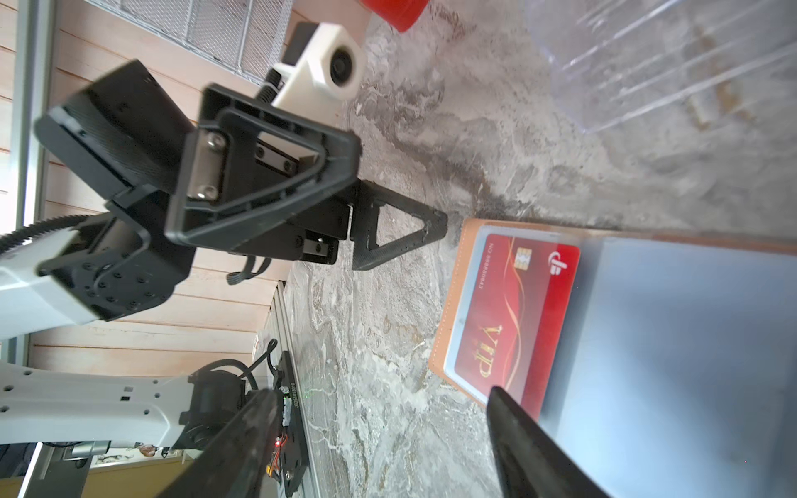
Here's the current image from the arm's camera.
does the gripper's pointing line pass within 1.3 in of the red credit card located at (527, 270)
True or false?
False
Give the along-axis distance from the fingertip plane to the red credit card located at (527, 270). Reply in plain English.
Along the gripper's pointing direction, the red credit card located at (527, 270) lies ahead of the fingertips by 2.7 in.
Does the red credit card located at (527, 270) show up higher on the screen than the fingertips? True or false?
True.
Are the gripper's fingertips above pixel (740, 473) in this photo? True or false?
True.
